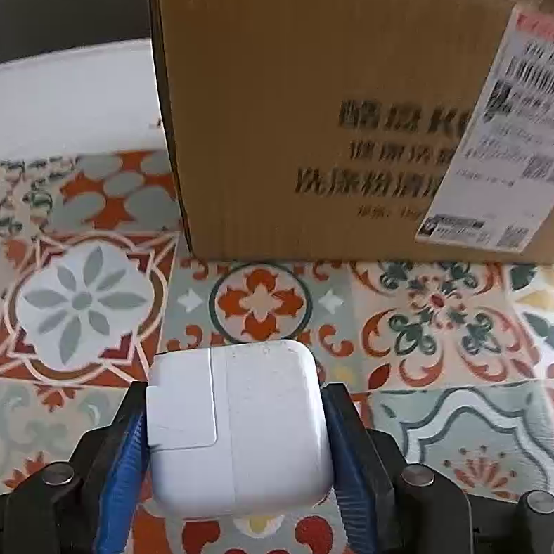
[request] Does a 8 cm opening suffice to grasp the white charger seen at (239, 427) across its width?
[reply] Yes
